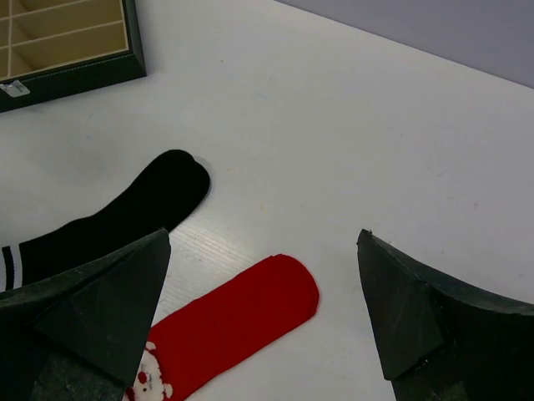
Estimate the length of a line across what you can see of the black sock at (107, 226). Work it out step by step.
Physical size ≈ 26.5 cm
Edges: (6, 287), (204, 170)
Apparent size = √((204 − 6)² + (287 − 170)²) = 230 px
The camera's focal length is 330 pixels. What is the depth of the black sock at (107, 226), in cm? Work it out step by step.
Distance = focal length × physical size / apparent size = 330 × 26.5 / 230 = 38.0 cm
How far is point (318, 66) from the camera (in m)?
0.480
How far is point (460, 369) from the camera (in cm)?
6.7
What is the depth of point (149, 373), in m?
0.340
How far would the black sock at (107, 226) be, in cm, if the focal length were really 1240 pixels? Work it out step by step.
Distance = focal length × physical size / apparent size = 1240 × 26.5 / 230 = 142.9 cm
